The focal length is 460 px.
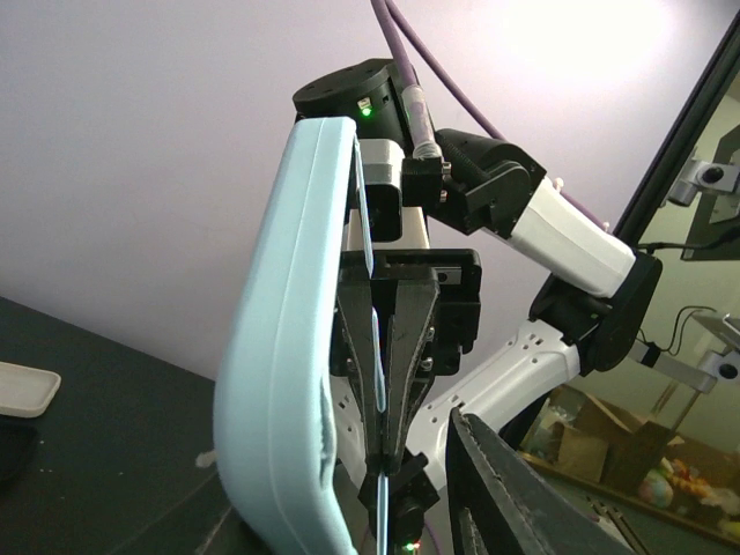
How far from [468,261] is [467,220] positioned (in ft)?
0.261

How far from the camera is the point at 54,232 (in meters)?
0.689

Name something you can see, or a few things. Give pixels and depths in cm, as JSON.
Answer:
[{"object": "phone case", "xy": [289, 347], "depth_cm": 5.3}]

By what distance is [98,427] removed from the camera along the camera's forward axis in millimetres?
498

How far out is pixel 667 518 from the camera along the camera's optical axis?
9.032 ft

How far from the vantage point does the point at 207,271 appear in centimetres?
71.1

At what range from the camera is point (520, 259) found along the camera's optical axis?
28.55 inches

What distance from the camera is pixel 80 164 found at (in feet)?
2.190

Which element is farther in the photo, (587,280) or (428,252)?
(587,280)

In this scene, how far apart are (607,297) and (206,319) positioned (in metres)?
0.577

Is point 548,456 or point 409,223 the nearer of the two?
point 409,223

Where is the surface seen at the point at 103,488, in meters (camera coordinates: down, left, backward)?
(0.199, 0.257, -0.430)

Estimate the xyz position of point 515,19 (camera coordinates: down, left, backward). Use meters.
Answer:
(-0.368, -0.201, -0.630)

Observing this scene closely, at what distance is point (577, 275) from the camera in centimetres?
39.8

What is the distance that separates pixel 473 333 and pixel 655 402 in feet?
9.972

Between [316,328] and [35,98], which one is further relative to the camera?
[35,98]

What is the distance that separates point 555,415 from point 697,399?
861mm

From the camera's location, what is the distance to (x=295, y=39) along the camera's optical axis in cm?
63.6
